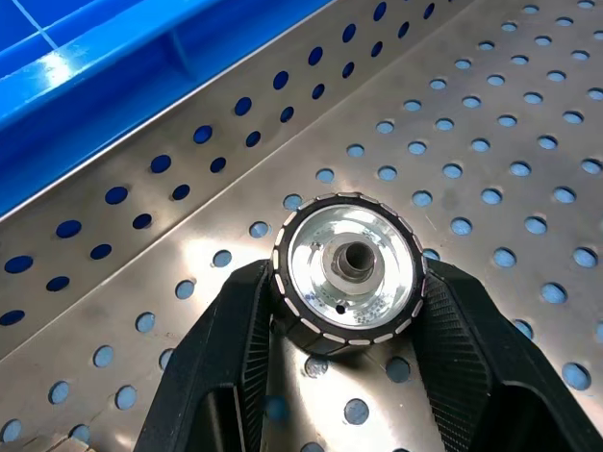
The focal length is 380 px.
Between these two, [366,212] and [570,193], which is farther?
[570,193]

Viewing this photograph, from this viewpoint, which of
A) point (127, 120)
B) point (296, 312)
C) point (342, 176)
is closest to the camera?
point (296, 312)

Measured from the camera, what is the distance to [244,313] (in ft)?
0.250

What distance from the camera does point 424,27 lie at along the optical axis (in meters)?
0.161

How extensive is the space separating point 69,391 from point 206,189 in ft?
0.235

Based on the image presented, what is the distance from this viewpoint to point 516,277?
0.371 ft

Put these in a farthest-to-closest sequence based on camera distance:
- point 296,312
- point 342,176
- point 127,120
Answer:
point 342,176 → point 127,120 → point 296,312

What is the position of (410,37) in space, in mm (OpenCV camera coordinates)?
(45, -78, 158)

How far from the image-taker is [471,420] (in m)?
0.066

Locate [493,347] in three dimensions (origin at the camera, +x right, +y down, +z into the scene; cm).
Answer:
(3.3, 2.1, 6.5)

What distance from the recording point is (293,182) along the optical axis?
0.441ft

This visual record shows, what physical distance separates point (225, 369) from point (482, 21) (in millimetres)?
182

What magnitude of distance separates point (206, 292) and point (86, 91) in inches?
2.50

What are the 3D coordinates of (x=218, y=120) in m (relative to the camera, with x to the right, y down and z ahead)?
(-0.025, -0.032, 0.115)

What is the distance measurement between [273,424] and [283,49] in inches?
4.18

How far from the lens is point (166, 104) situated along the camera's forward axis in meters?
0.101

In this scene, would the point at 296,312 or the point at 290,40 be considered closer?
the point at 296,312

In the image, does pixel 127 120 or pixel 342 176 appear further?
pixel 342 176

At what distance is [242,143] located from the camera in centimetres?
12.8

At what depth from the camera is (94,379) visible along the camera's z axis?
0.106 meters

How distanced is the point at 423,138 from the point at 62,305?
13.3 cm

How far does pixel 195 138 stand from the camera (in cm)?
11.3

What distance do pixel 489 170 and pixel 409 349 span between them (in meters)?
0.069
